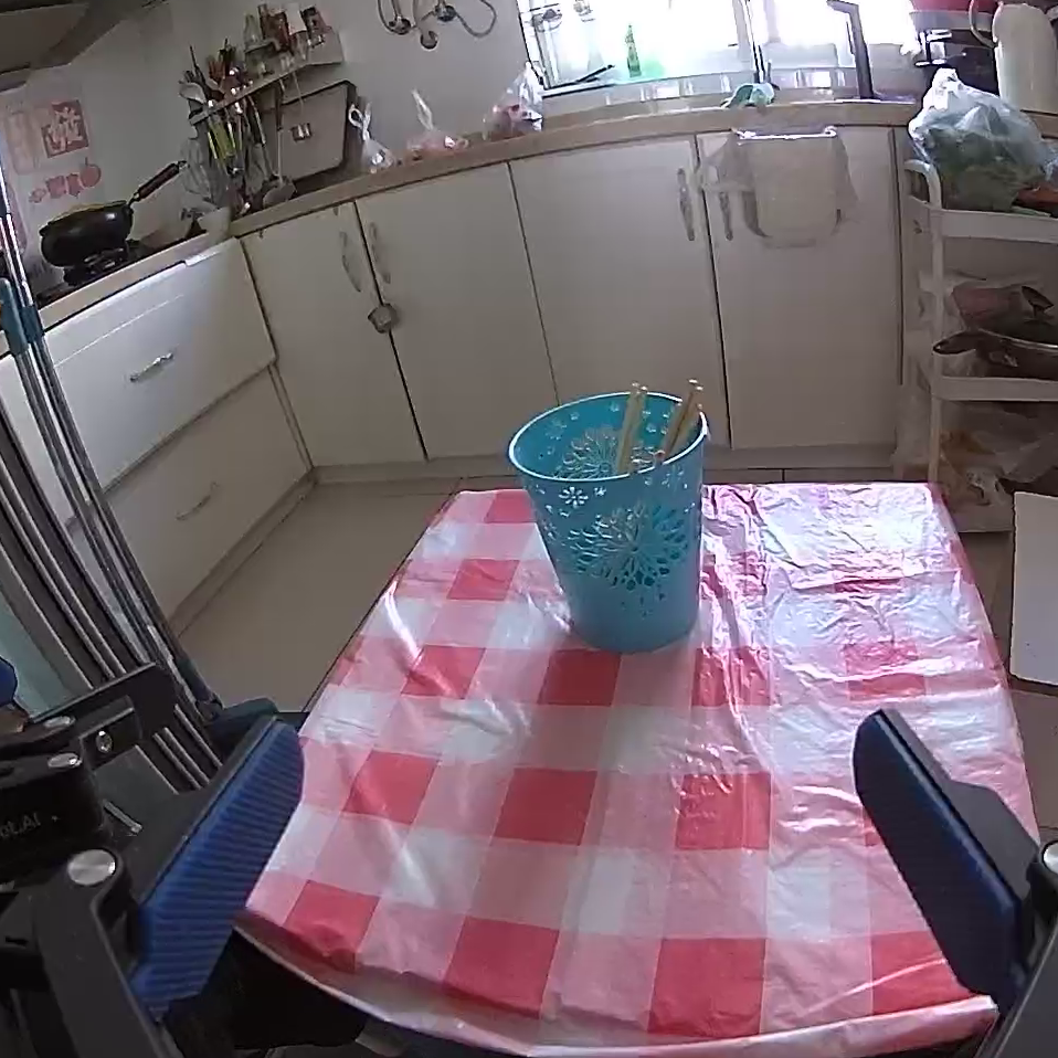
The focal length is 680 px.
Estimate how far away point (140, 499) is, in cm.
119.2
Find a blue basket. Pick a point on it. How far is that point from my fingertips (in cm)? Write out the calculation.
Where the fingertips would meet: pixel (585, 720), depth ≈ 12.9 cm
Blue basket: pixel (625, 538), depth ≈ 43.7 cm
Ahead = object depth - fingertip depth = 43.7 - 12.9 = 30.8 cm
Right of the fingertips ≈ 2.9 cm
Down from the fingertips ≈ -3.3 cm
Straight-line distance = sqrt(ahead^2 + right^2 + down^2) = sqrt(30.8^2 + 2.9^2 + (-3.3)^2) = 31.1 cm
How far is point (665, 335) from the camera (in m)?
1.336
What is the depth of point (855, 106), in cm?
97.5
